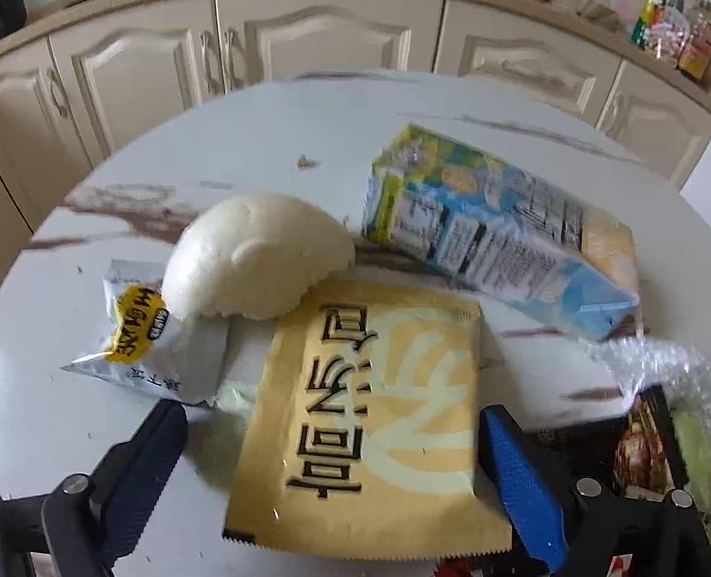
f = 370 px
Relative to the camera, the spot at pixel (418,519) sits at a depth of 8.1 cm.
Relative to the camera, the cabinets at pixel (317,37) sits at a depth of 55.0 cm.
From the camera's viewpoint, the closer of the spot at pixel (571,502) and the spot at pixel (343,335) is the spot at pixel (571,502).
From the viewpoint of this photo, the spot at pixel (538,407) is 11.6 cm away.
Along the camera's viewing axis, the spot at pixel (467,37) is 54.3 cm out.
From where the picture was taken, the spot at pixel (220,557) is about 7.9 cm away.
